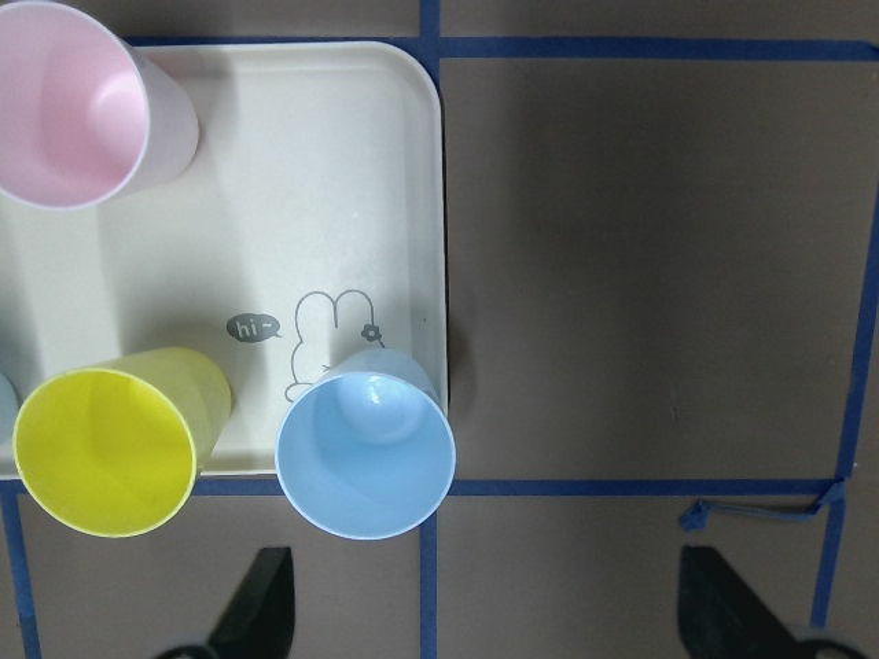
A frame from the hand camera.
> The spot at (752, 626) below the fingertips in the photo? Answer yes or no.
yes
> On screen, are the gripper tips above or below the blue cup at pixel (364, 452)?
below
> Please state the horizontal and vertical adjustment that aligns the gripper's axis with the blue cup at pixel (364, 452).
2.1 inches to the left and 0.8 inches down
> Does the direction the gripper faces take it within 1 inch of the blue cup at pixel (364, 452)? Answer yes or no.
no
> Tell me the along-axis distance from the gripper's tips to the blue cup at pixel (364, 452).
6.4 inches
